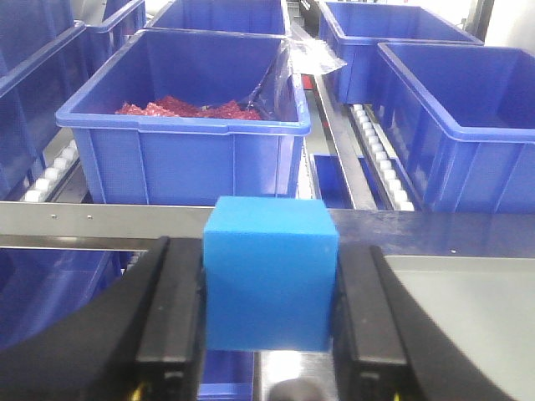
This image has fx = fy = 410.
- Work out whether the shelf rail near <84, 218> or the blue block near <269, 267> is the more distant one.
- The shelf rail.
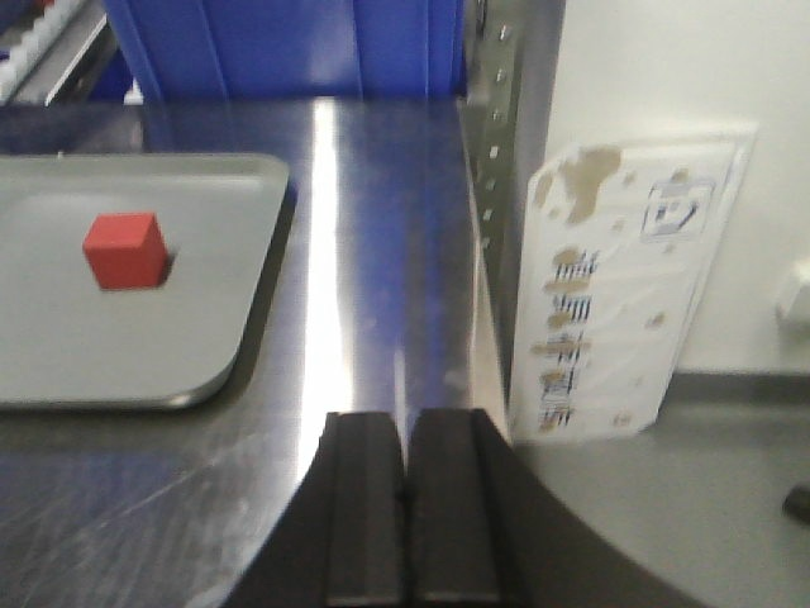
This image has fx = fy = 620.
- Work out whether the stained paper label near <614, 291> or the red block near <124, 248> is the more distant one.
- The stained paper label.
